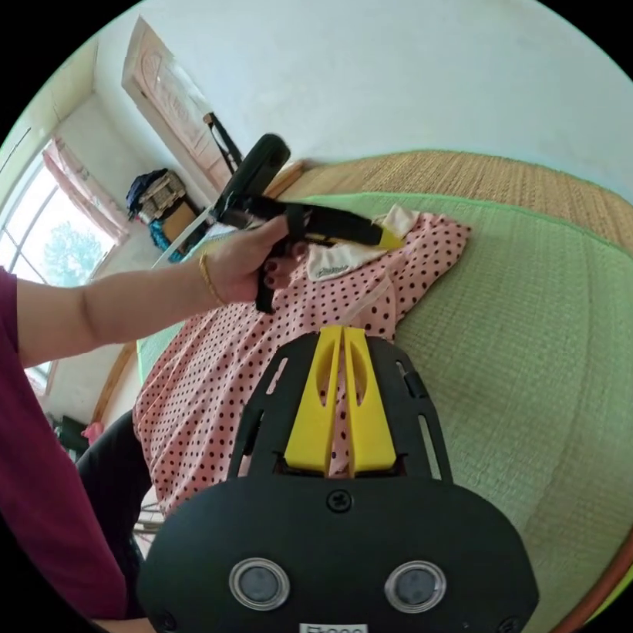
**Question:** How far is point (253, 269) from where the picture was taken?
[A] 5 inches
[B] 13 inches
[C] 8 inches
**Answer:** C

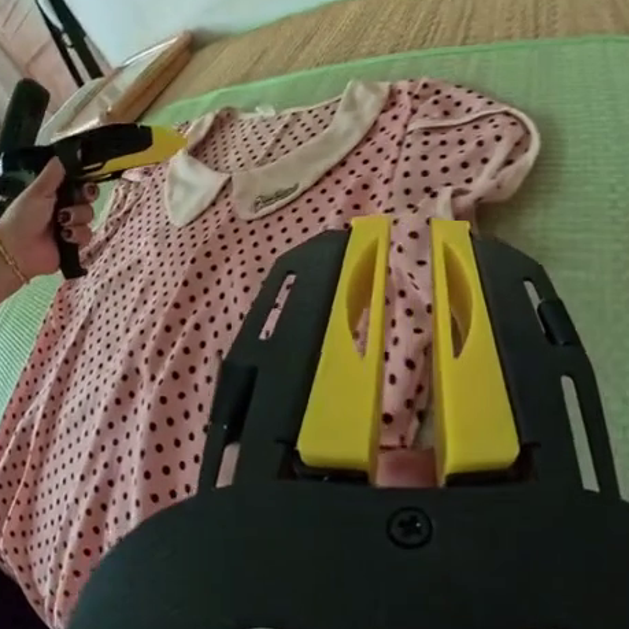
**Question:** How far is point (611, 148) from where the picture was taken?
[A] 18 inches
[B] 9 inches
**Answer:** B

